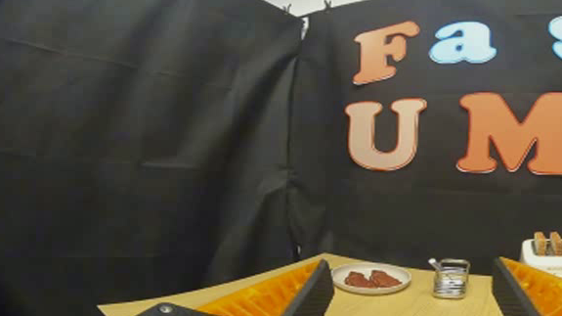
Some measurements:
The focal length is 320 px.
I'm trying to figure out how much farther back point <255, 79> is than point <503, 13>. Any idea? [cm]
Depth difference is 64 cm.

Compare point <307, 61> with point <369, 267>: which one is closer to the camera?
Point <369, 267>, it seems.

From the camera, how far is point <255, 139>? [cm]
That's 145 cm.

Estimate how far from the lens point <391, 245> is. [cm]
About 109 cm.

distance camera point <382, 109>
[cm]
About 112 cm from the camera.

